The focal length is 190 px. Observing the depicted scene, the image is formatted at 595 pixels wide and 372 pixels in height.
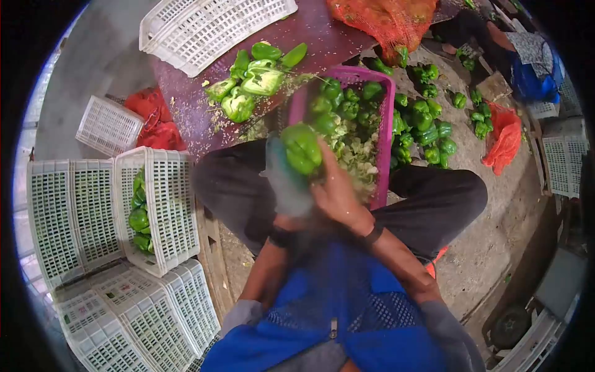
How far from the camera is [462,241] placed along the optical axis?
2.711 feet

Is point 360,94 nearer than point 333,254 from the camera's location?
No

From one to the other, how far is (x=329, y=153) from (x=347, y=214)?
0.119m

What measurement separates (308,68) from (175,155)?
0.626m

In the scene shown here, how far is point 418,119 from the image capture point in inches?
26.80

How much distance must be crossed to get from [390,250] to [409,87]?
914mm

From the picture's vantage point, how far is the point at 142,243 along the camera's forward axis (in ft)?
2.204

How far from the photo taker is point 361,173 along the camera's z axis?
0.695 m

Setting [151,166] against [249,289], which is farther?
[151,166]

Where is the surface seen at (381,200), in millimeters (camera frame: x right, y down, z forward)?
(261, 7, 607)

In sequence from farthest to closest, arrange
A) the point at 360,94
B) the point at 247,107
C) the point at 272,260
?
the point at 360,94 → the point at 247,107 → the point at 272,260

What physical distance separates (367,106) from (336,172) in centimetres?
52.2

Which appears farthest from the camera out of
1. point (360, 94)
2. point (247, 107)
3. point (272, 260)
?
point (360, 94)

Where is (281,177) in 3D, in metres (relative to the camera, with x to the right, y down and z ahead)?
(-0.039, -0.038, 0.335)

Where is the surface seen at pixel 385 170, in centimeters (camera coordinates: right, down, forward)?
(27.0, -9.5, 59.0)

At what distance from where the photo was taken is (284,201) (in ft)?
1.153

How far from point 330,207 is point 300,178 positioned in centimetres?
7.9

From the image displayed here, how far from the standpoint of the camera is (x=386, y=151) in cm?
57.7

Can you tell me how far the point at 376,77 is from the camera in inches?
22.04

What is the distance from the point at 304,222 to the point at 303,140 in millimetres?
155

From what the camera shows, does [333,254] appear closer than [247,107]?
Yes

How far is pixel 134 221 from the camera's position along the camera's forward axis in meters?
0.608

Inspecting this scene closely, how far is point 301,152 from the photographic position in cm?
32.4
